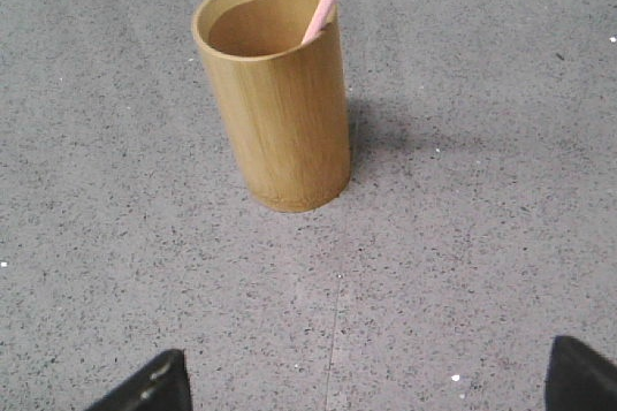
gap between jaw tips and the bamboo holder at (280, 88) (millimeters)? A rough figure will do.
227 millimeters.
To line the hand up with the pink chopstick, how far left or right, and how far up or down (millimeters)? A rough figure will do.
Left 29 millimeters and up 68 millimeters.
